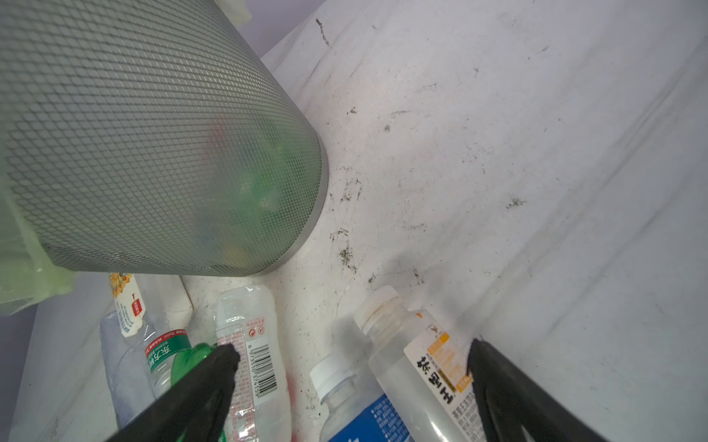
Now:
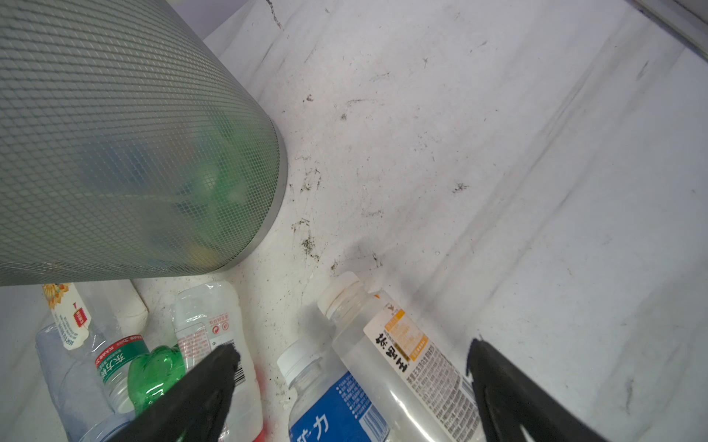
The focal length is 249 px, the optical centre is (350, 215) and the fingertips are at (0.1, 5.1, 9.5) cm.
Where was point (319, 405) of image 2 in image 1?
[352, 427]
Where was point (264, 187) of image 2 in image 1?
[305, 195]
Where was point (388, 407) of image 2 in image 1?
[429, 440]
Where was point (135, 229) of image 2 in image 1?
[187, 228]
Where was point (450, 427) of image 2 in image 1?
out of view
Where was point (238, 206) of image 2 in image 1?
[278, 213]
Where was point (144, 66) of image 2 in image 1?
[206, 83]
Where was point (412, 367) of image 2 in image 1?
[459, 399]
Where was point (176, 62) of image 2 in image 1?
[234, 78]
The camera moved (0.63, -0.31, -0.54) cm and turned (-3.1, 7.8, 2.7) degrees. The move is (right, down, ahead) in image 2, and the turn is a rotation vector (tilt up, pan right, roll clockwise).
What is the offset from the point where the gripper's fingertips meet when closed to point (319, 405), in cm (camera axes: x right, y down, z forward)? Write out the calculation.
Match in image 1: (352, 427)
Lens distortion: small
Corrected for the turn = (352, 427) rotated by (3.1, -7.8, -2.7) degrees = (328, 406)
Shift in x = 328 − 319 = 9 px, too small to triangulate
Depth ≈ 16.8 cm
Right of the camera ≈ -2.1 cm
Down from the camera ≈ 12.0 cm
Offset = (right, down, depth) − fingertips = (-2.1, 12.0, 16.8) − (0.1, 5.1, 9.5) = (-2.2, 6.9, 7.3) cm
Would closing now pinch that exact spot? no
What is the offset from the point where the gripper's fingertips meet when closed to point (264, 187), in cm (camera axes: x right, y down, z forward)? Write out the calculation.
Match in image 1: (305, 195)
Lens distortion: small
Corrected for the turn = (305, 195) rotated by (3.1, -7.8, -2.7) degrees = (267, 183)
Shift in y = 183 − 187 = -4 px, too small to triangulate
Depth ≈ 25.8 cm
Right of the camera = (x − centre x) × depth / focal length = (264 − 350) × 25.8 / 249 = -8.9 cm
Down from the camera = (y − centre y) × depth / focal length = (187 − 215) × 25.8 / 249 = -2.9 cm
Offset = (right, down, depth) − fingertips = (-8.9, -2.9, 25.8) − (0.1, 5.1, 9.5) = (-9.0, -8.0, 16.3) cm
Would closing now pinch that exact spot? no
